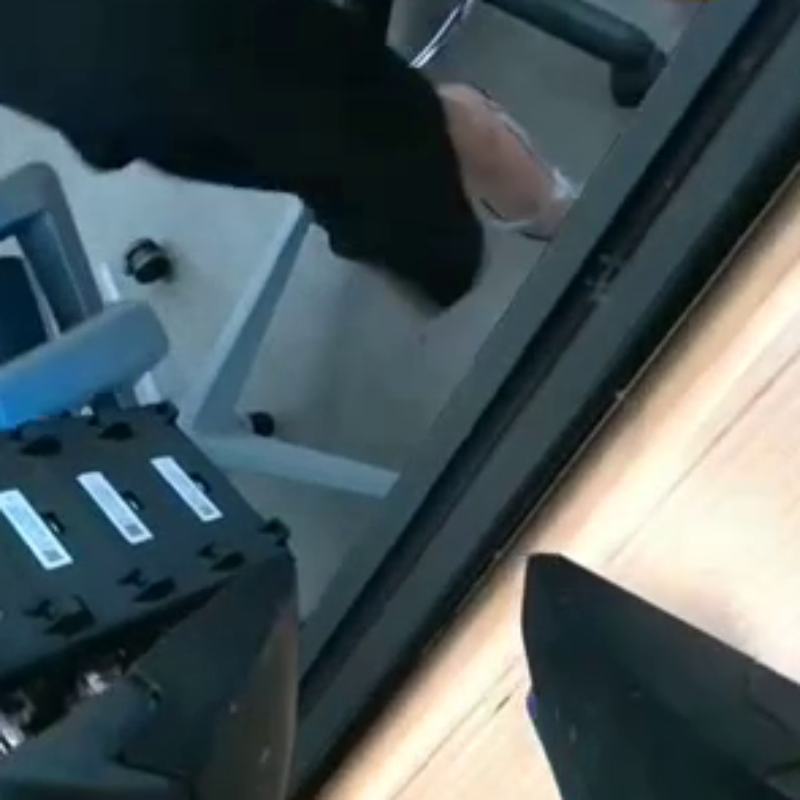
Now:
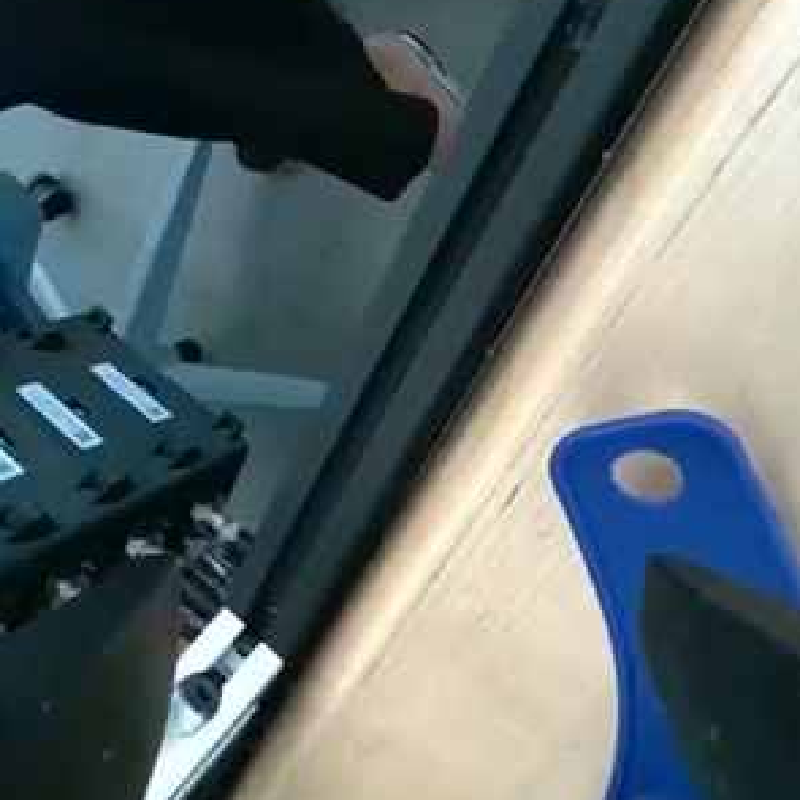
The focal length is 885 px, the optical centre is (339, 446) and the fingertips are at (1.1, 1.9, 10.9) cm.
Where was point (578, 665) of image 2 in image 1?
out of view
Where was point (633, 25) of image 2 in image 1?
[654, 278]
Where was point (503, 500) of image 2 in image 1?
[492, 707]
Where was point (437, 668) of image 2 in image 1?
out of view
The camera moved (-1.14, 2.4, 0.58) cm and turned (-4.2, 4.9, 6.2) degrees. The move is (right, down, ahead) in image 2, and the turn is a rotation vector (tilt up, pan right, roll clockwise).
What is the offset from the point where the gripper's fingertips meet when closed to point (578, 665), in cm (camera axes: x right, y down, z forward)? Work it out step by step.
Same point in image 1: out of view, so can't triangulate
Depth ~ 16.8 cm
Right of the camera = (x - centre x) * depth / focal length = (578 - 339) * 16.8 / 885 = 4.5 cm
Down from the camera = (y - centre y) * depth / focal length = (665 - 446) * 16.8 / 885 = 4.2 cm
Offset = (right, down, depth) - fingertips = (4.5, 4.2, 16.8) - (1.1, 1.9, 10.9) = (3.4, 2.3, 5.9) cm
Between the fingers? no
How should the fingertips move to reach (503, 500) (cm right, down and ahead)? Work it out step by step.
Same point in image 1: (492, 707)
Lens distortion: small
With the camera's turn undone = (492, 707) rotated by (4.2, -4.9, -6.2) degrees = (436, 622)
Disparity in y = 622 - 500 = 122 px
Pixels from centre = 622 - 446 = 176 px
Depth = (focal length * move down - pixels from centre * move ahead) / disparity = (885 * 2.4 - 176 * 0.58) / 122 = (2124 - 102.08) / 122 = 2021.92 / 122 = 16.6 cm
Right of the camera = (x - centre x) * depth / focal length = (503 - 339) * 16.6 / 885 = 3.1 cm
Down from the camera = (y - centre y) * depth / focal length = (500 - 446) * 16.6 / 885 = 1.0 cm
Offset = (right, down, depth) - fingertips = (3.1, 1.0, 16.6) - (1.1, 1.9, 10.9) = (2.0, -0.9, 5.7) cm
Between the fingers? no
